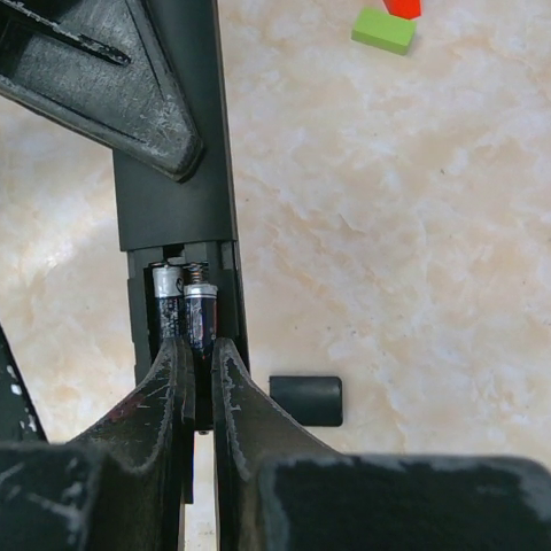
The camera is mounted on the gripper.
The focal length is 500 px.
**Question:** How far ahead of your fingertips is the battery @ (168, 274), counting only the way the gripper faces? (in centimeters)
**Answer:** The approach depth from the fingertips to the battery @ (168, 274) is about 1.9 centimetres.

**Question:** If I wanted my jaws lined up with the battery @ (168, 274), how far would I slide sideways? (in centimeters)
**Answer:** With respect to the gripper tips, the lateral displacement of the battery @ (168, 274) is 1.1 centimetres to the left.

